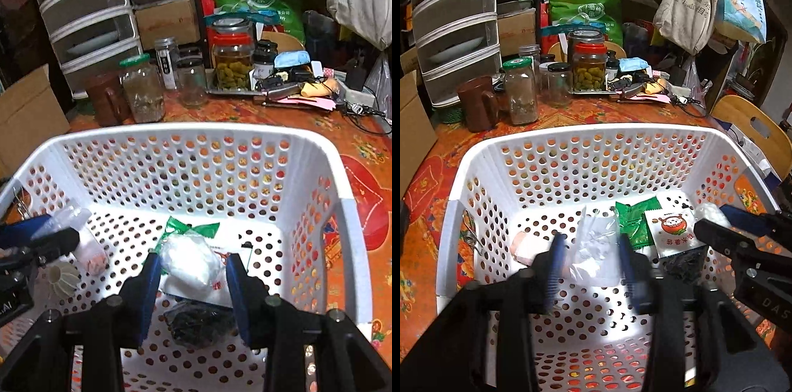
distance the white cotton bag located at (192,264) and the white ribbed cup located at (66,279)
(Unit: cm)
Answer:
approximately 17.4 cm
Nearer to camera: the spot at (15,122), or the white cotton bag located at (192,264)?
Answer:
the white cotton bag located at (192,264)
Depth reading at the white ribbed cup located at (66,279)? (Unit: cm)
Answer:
approximately 19.9 cm
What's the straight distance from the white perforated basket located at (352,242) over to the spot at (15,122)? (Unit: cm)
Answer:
approximately 58.1 cm
